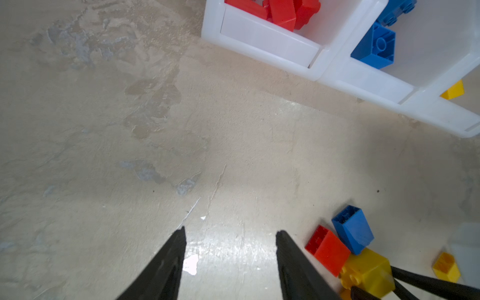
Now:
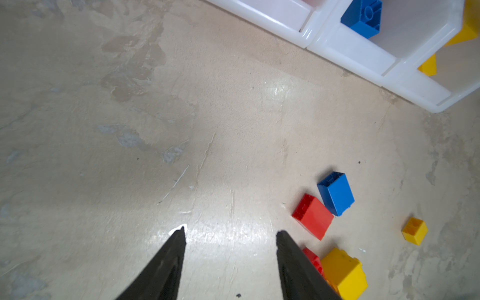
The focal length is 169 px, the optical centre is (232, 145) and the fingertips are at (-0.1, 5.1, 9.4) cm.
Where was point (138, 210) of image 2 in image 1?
[152, 240]
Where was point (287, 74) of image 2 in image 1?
[298, 104]
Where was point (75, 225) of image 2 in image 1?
[97, 254]
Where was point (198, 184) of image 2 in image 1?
[209, 215]
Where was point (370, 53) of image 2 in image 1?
[385, 83]
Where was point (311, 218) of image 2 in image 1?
[325, 252]
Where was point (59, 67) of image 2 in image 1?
[89, 111]
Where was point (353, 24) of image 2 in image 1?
[364, 57]
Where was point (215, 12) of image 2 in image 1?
[227, 52]
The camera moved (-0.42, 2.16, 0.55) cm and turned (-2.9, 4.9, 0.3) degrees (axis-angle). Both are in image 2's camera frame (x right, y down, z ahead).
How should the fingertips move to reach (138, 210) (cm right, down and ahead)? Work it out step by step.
In image 1: (152, 240)
Lens distortion: small
Without the rotation = (152, 240) rotated by (2.9, -4.9, -0.3) degrees = (137, 233)
Shift in y = 233 - 210 = 23 px
Pixels from centre = 233 - 145 = 88 px
Depth = (focal length * move down - pixels from centre * move ahead) / shift = (169 * 2.16 - 88 * 0.55) / 23 = (365.04 - 48.4) / 23 = 316.64 / 23 = 13.8 cm
Right of the camera ~ -7.7 cm
Down from the camera ~ 5.0 cm
Offset = (right, down, depth) - fingertips = (-7.7, 5.0, 13.8) - (-0.1, 5.1, 9.4) = (-7.6, -0.1, 4.4) cm
Is that point where the fingertips would close? no
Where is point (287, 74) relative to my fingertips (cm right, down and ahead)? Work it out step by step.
In image 1: (298, 104)
Lens distortion: small, but non-square pixels can throw off triangulation
Depth ~ 19.6 cm
Right of the camera ~ 6.5 cm
Down from the camera ~ -7.7 cm
Offset = (right, down, depth) - fingertips = (6.5, -7.7, 19.6) - (-0.1, 5.1, 9.4) = (6.6, -12.8, 10.2) cm
Is that point where the fingertips would close? no
